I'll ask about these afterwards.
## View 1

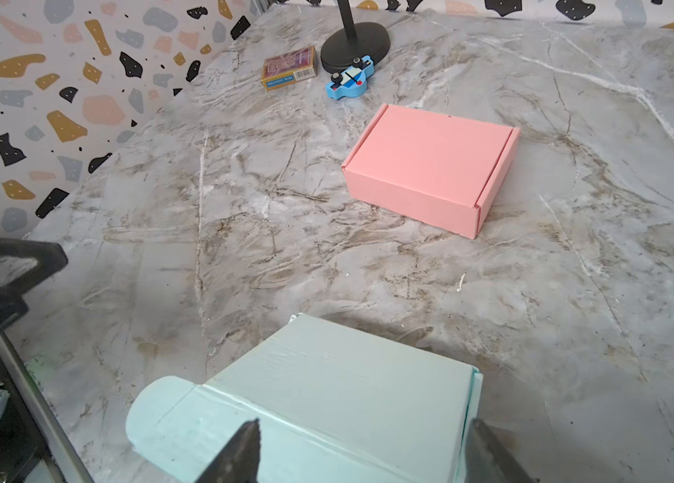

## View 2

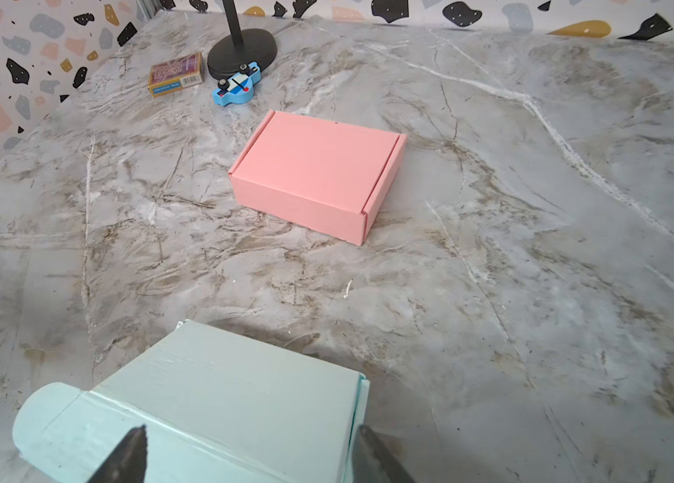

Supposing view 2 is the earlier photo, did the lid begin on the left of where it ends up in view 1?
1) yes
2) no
1
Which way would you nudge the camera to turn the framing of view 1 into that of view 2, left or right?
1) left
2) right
2
